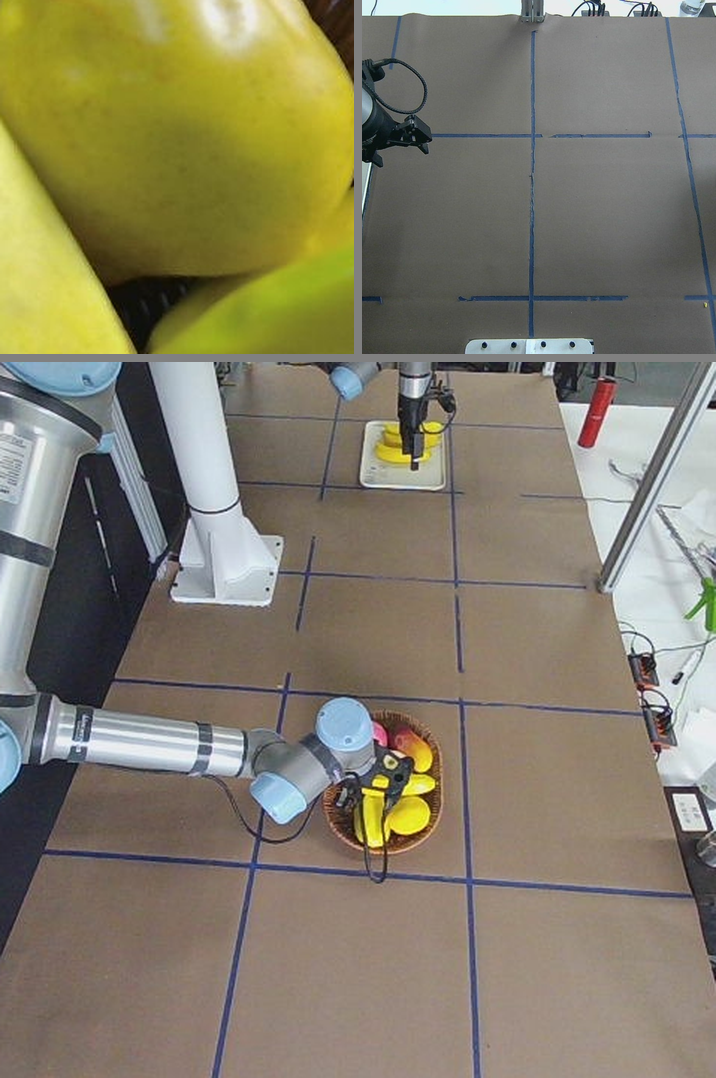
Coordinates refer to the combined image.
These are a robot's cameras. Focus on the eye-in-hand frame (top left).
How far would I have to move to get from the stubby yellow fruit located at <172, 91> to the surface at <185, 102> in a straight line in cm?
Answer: 0.3 cm.
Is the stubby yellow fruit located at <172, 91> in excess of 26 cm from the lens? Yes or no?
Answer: No.
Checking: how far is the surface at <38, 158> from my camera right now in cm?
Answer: 12.5 cm.
